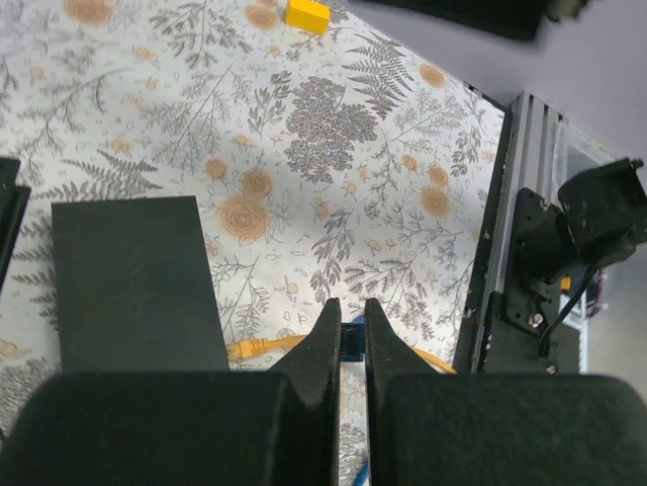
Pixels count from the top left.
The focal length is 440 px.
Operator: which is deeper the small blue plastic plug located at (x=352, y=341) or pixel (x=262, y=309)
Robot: pixel (x=262, y=309)
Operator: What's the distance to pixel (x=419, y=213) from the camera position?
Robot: 47.5 cm
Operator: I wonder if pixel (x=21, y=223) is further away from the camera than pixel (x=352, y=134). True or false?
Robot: false
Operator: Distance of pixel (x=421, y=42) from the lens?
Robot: 64.1 cm
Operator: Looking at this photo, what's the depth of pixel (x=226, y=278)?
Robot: 37.0 cm
